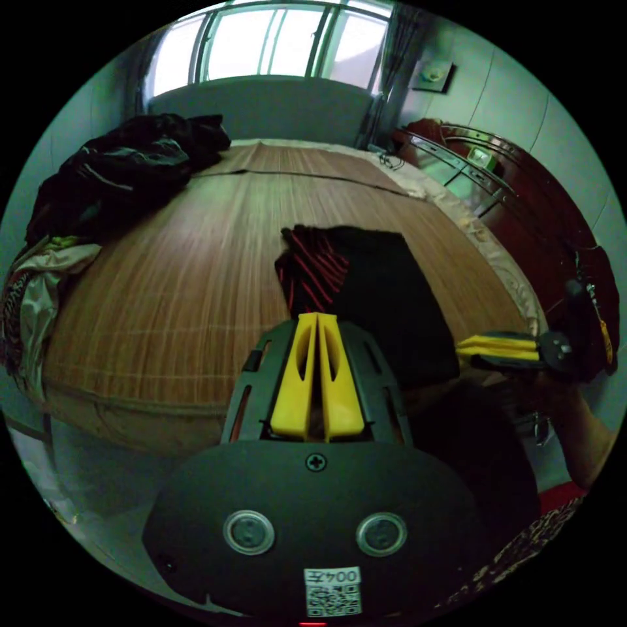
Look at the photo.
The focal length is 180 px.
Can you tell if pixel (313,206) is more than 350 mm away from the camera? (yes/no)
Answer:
yes
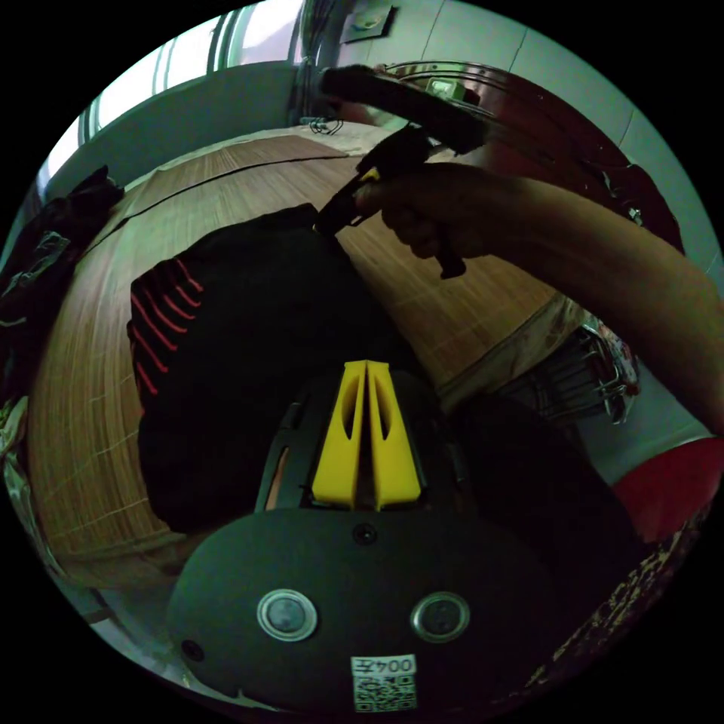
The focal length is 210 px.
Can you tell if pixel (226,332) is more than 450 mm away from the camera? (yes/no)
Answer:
no
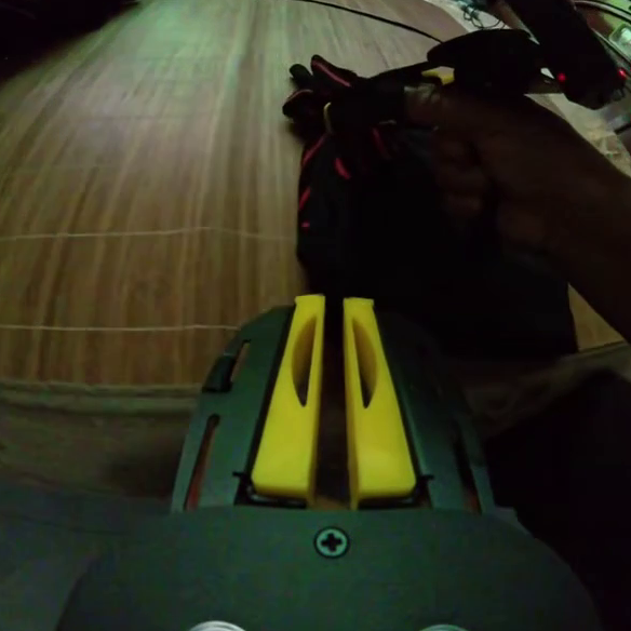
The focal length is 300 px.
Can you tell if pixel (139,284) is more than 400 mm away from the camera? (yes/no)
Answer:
no
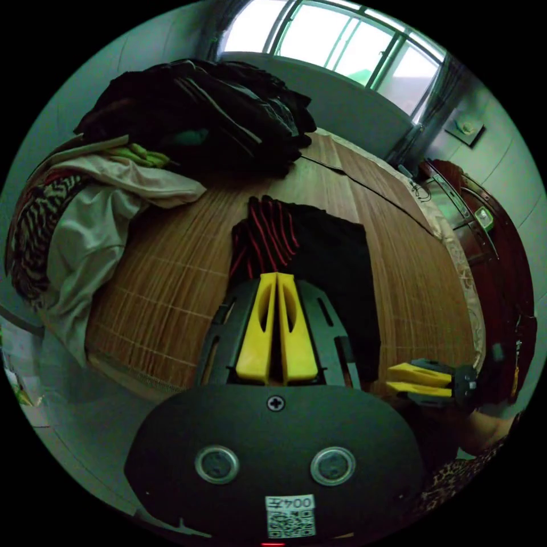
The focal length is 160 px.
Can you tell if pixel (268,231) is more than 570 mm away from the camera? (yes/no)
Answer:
no
